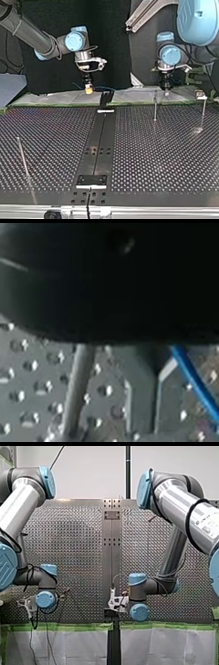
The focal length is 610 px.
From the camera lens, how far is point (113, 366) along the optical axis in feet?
1.047

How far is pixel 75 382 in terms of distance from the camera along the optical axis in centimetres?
25.0

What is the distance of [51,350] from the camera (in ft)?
1.047

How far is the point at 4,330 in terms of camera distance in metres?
0.327

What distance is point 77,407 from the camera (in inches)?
10.46

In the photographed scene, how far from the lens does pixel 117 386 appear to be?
312mm

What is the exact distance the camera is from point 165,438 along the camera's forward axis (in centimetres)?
29.6

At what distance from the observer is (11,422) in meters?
0.289
